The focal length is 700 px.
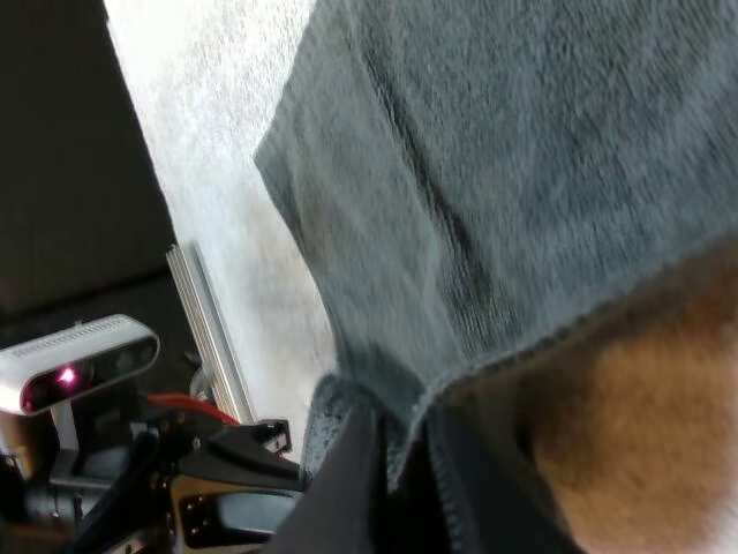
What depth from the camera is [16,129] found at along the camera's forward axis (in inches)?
34.09

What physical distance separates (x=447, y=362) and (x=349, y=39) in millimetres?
153

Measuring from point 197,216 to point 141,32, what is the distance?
0.542ft

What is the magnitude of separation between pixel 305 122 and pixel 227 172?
159mm

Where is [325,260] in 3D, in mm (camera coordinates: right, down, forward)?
(-30, -16, 413)

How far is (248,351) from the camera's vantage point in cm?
62.0

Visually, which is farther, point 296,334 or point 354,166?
point 296,334

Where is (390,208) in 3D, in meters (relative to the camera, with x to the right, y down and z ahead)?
(0.006, -0.038, 0.335)

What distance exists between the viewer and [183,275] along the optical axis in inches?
27.08

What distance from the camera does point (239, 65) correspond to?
0.45 m

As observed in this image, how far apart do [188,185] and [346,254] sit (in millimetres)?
294

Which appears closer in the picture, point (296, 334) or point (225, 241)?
point (296, 334)

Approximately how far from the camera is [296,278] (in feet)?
1.53

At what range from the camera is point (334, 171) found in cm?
36.9

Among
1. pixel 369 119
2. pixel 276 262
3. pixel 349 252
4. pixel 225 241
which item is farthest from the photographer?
pixel 225 241

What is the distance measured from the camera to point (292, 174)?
0.42 m

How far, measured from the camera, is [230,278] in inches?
23.76

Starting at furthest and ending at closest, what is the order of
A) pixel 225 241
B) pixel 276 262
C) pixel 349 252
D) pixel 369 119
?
pixel 225 241 → pixel 276 262 → pixel 349 252 → pixel 369 119

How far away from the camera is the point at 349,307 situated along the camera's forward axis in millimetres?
403

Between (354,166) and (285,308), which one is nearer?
(354,166)

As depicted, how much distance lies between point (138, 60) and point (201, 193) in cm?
15.3

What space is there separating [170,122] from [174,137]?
1.3 centimetres

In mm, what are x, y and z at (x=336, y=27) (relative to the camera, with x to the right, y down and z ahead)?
(-19, -120, 324)
